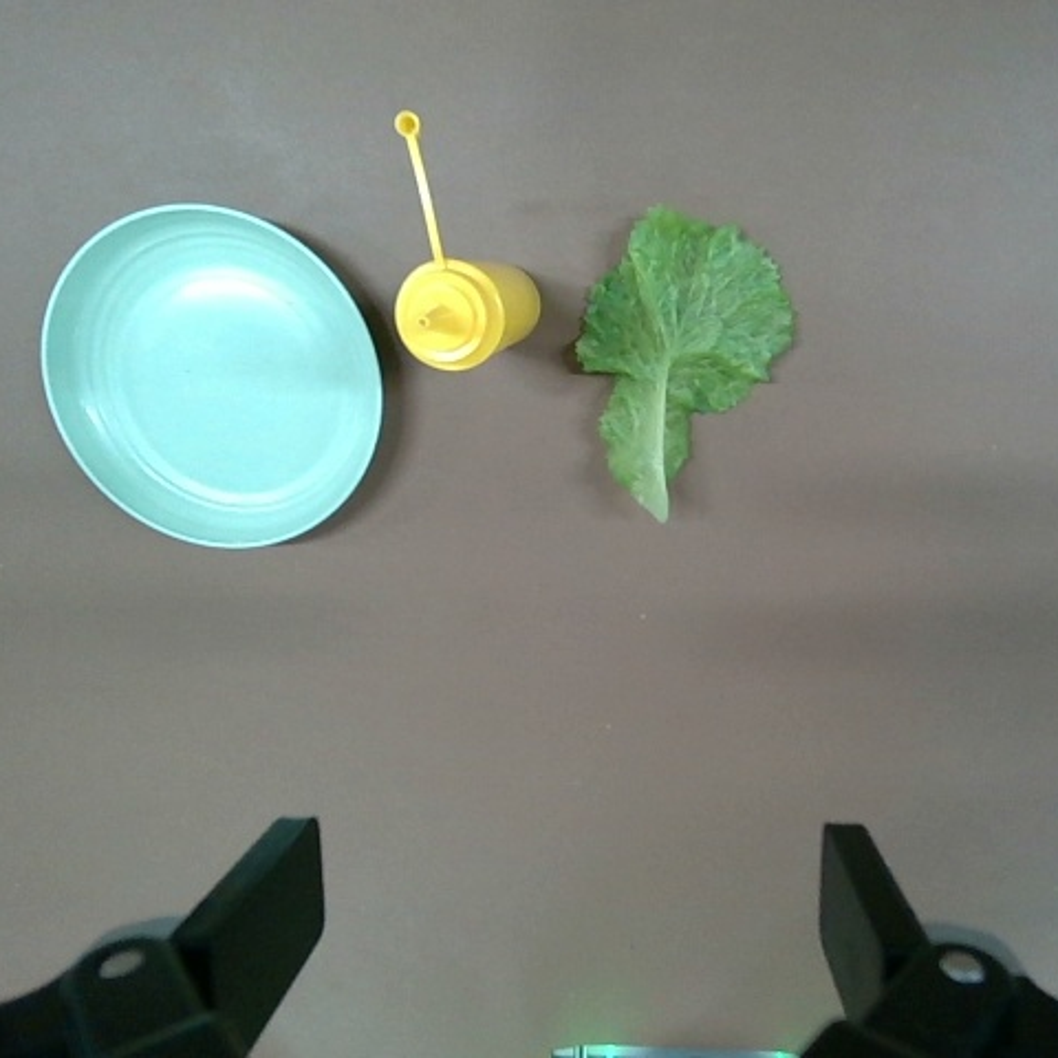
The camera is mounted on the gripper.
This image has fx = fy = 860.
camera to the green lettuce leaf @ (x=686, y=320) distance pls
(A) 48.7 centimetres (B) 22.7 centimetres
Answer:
(A)
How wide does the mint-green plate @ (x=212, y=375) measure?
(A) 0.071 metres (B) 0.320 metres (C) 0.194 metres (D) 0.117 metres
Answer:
(C)
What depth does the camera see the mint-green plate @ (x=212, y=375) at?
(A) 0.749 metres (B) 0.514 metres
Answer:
(B)
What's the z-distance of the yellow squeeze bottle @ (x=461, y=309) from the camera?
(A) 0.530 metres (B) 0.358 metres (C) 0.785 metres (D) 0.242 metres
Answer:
(B)
